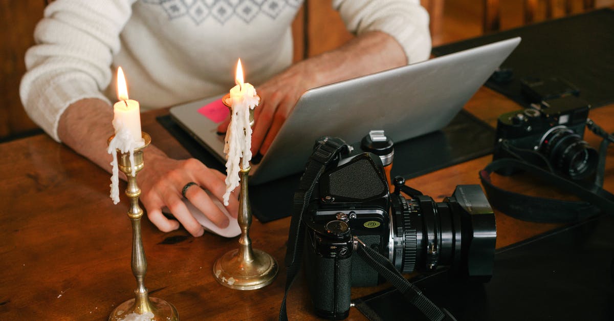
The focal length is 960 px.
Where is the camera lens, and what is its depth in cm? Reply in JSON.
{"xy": [444, 234], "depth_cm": 93.8}
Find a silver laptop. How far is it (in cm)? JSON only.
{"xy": [362, 109], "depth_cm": 105.6}
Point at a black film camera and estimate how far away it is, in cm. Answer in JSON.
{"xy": [388, 232], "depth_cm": 91.2}
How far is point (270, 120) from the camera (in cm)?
112.0
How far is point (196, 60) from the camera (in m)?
1.477
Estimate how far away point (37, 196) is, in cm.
108.5
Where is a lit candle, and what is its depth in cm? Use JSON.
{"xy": [238, 131], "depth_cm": 84.7}
